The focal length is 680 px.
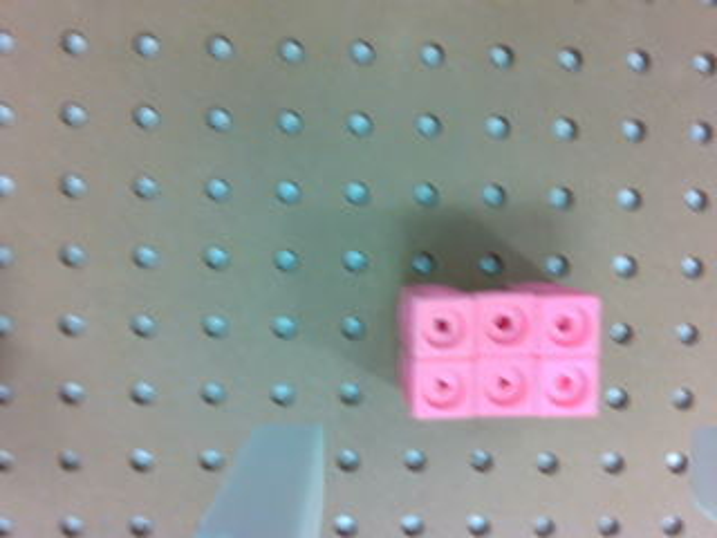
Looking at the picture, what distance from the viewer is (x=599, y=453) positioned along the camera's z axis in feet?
0.863

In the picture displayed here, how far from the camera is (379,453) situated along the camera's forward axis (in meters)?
0.259

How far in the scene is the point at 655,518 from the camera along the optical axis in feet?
0.875

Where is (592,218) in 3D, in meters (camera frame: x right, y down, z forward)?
(0.086, -0.018, 0.255)

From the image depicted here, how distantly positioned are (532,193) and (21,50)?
18.8cm

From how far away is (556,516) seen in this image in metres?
0.264

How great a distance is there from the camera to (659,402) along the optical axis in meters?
0.262

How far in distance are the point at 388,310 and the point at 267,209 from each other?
58 millimetres

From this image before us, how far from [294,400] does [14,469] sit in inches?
4.11

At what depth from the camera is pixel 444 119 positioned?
0.819 feet

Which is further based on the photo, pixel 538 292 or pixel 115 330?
pixel 115 330

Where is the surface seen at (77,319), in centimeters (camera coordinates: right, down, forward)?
(-10.2, 1.9, 24.9)

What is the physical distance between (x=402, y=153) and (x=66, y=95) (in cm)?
12.0

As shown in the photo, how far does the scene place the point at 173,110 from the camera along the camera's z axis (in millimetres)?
245

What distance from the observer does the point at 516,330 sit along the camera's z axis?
0.218 meters

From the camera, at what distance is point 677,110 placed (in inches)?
10.00

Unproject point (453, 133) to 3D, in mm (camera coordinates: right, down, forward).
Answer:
(34, -49, 250)

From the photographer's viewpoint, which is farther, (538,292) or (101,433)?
(101,433)

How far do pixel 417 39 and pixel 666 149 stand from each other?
100 millimetres

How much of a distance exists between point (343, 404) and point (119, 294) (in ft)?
0.298

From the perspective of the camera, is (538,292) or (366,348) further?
(366,348)
